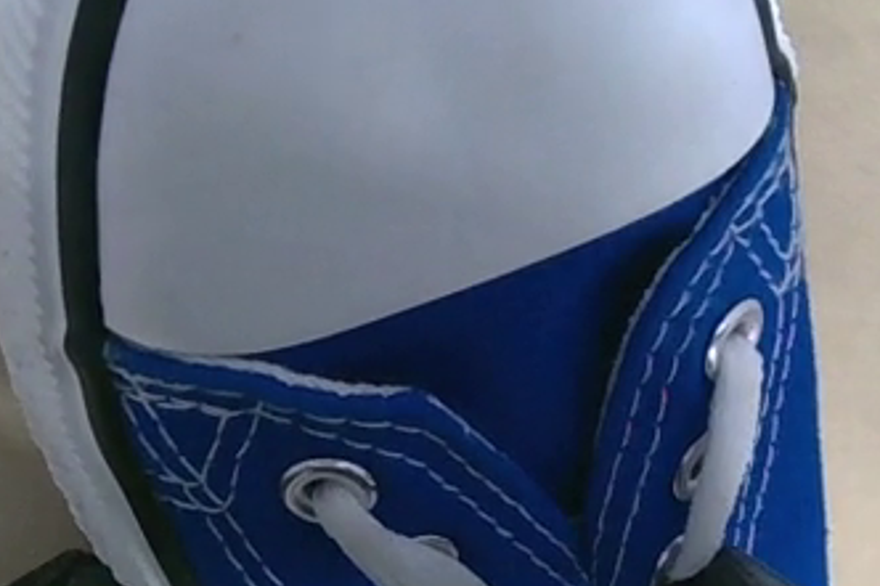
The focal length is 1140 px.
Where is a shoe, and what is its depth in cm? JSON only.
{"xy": [383, 72], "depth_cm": 9.7}
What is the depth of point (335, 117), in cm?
9.7
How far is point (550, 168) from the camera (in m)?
0.106
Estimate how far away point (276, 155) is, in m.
0.098
